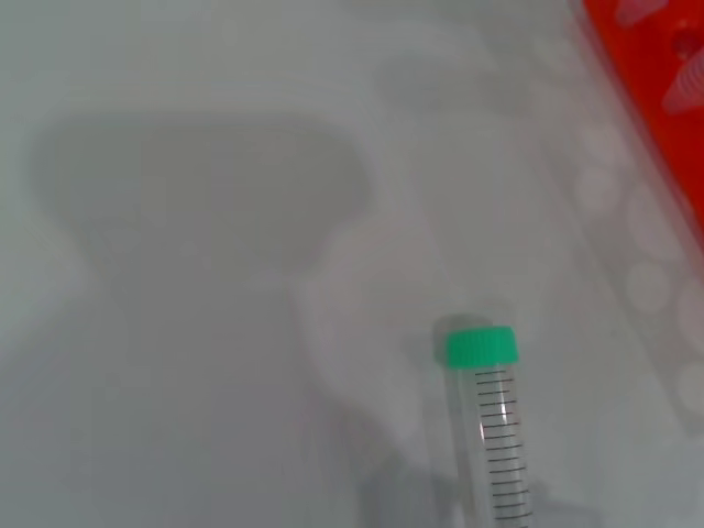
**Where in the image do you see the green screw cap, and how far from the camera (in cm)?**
482,348, 20.1 cm

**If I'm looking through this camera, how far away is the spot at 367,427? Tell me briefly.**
Depth: 20.7 cm.

